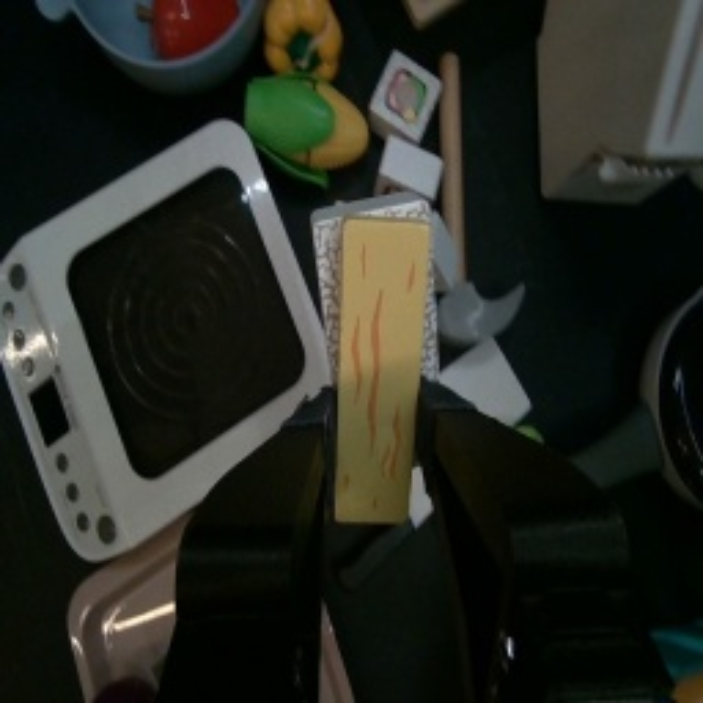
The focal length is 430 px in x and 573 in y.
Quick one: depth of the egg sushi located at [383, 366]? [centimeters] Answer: 12.5 cm.
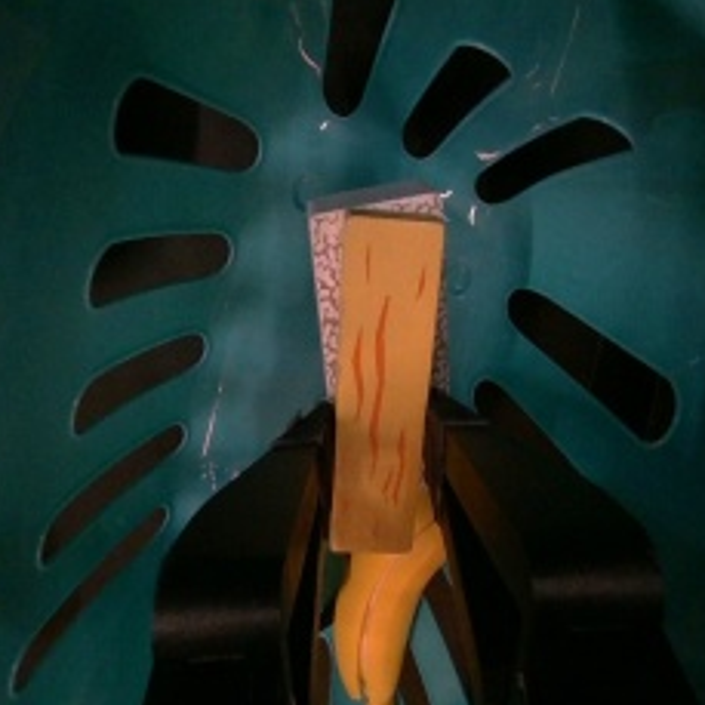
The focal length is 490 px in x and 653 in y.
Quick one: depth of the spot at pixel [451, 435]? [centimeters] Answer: 11.1 cm.
